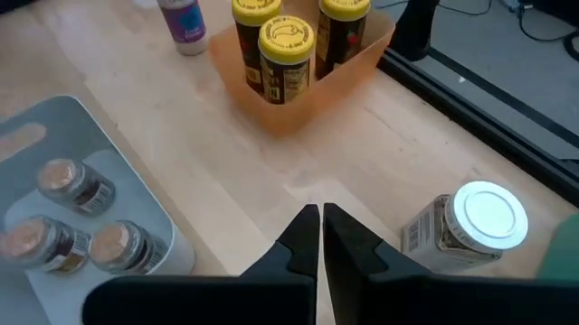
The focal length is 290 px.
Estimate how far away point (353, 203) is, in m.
0.296
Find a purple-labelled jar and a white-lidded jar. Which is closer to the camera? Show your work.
Purple-labelled jar: at (185, 19), depth ≈ 35.0 cm
White-lidded jar: at (470, 221), depth ≈ 17.7 cm
Comparison: 17.7 < 35.0
Answer: white-lidded jar
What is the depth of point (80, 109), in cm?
26.5
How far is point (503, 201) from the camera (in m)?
0.183
